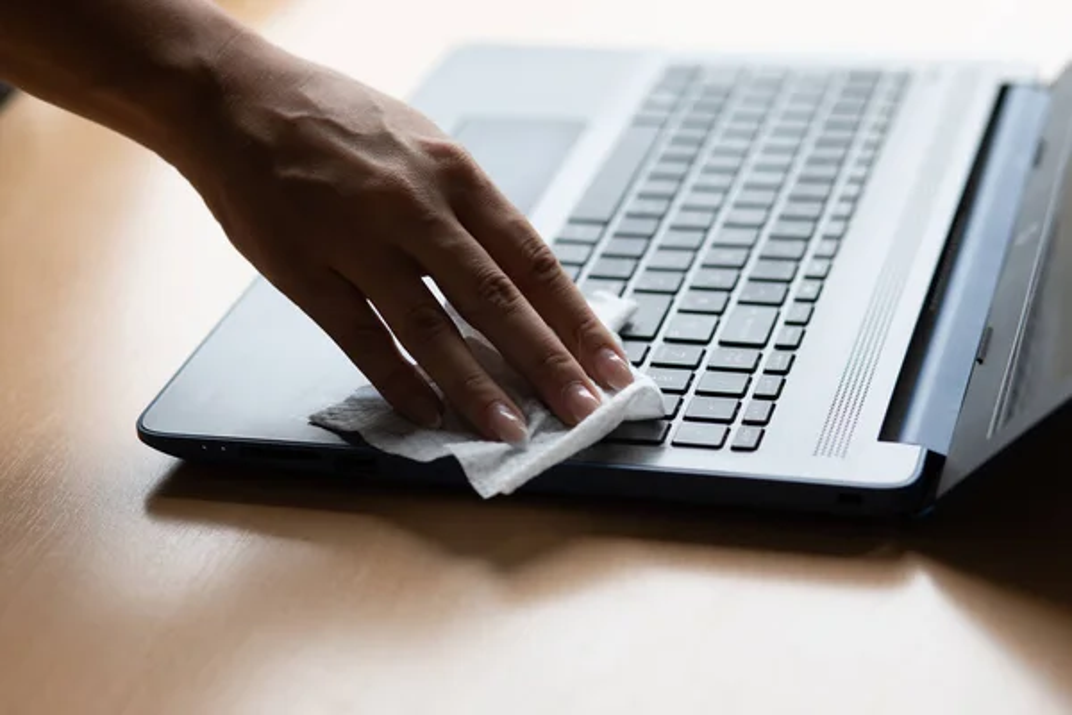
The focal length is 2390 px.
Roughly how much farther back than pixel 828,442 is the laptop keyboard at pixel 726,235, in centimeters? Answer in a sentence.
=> With pixel 828,442 set to zero depth, the laptop keyboard at pixel 726,235 sits at 15.2cm.
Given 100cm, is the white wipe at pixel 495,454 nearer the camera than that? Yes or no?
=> Yes
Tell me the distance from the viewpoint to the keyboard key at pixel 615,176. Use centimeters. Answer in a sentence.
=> The distance between the lens and the keyboard key at pixel 615,176 is 104.5cm.
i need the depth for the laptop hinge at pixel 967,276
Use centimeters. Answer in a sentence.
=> The camera sees the laptop hinge at pixel 967,276 at a depth of 93.5cm.
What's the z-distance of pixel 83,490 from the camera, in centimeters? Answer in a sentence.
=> Along the camera's viewing axis, pixel 83,490 is 89.4cm out.
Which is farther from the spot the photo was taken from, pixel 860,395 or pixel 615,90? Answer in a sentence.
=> Between pixel 860,395 and pixel 615,90, the object deeper in the scene is pixel 615,90.
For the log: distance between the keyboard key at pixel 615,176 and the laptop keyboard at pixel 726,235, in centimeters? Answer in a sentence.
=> A string stretched from the keyboard key at pixel 615,176 to the laptop keyboard at pixel 726,235 would measure 8.2cm.
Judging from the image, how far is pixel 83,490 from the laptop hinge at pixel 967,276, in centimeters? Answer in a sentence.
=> From pixel 83,490 to the laptop hinge at pixel 967,276 it is 35.0cm.
